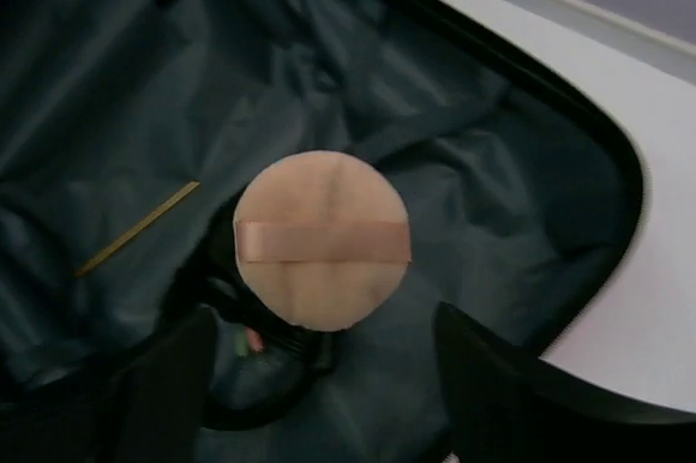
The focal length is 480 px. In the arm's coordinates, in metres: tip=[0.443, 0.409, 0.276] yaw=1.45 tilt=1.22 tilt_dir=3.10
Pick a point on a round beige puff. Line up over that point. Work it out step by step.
Round beige puff: pixel (322, 241)
Going straight down, the gripper lands at: (342, 327)
Gap right in the image ≈ -0.004 m
Gap up in the image ≈ 0.029 m
Image right, in the arm's axes = (cos(yaw), sin(yaw)) = (cos(1.45), sin(1.45)) = (0.121, 0.993)
Image up, in the arm's axes = (-sin(yaw), cos(yaw)) = (-0.993, 0.121)
Move = gap right * image right + gap up * image up = -0.004 * (0.121, 0.993) + 0.029 * (-0.993, 0.121) = (-0.029, 0.000) m
New position = tip + move = (0.443, 0.409) + (-0.029, 0.000) = (0.414, 0.409) m
Distance to move = sqrt((-0.029)^2 + 0.000^2) = 0.029 m
Lined up before moving (within 0.02 m)? 0.029 >= 0.02, so no
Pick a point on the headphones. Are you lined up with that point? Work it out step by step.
Headphones: pixel (256, 358)
Going straight down, the gripper lands at: (342, 327)
Gap right in the image ≈ -0.116 m
Gap up in the image ≈ 0.016 m, ignoring height (the point only appears below the landing spot because of the viewpoint)
Image right, in the arm's axes = (cos(yaw), sin(yaw)) = (cos(1.45), sin(1.45)) = (0.121, 0.993)
Image up, in the arm's axes = (-sin(yaw), cos(yaw)) = (-0.993, 0.121)
Move = gap right * image right + gap up * image up = -0.116 * (0.121, 0.993) + 0.016 * (-0.993, 0.121) = (-0.030, -0.113) m
New position = tip + move = (0.443, 0.409) + (-0.030, -0.113) = (0.413, 0.296) m
Distance to move = sqrt((-0.030)^2 + (-0.113)^2) = 0.117 m
Lined up (within 0.02 m)? 0.117 >= 0.02, so no
